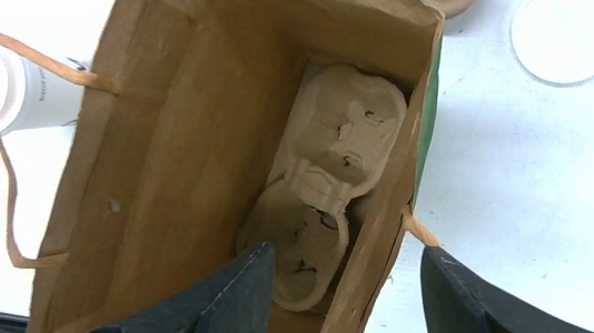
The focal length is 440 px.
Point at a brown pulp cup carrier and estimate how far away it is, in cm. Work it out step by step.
Position in the image: (347, 115)
Endpoints: (275, 289), (364, 74)
Size in the image = sqrt((364 - 275)**2 + (289 - 74)**2) = 233 px
Actual size ~ 20.2 cm
Distance = focal length * actual size / size in the image = 440 * 20.2 / 233 = 38.1 cm
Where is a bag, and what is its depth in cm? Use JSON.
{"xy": [220, 17], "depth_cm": 22.1}
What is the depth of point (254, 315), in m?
0.121
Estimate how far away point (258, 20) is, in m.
0.262
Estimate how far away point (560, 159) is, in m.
0.399
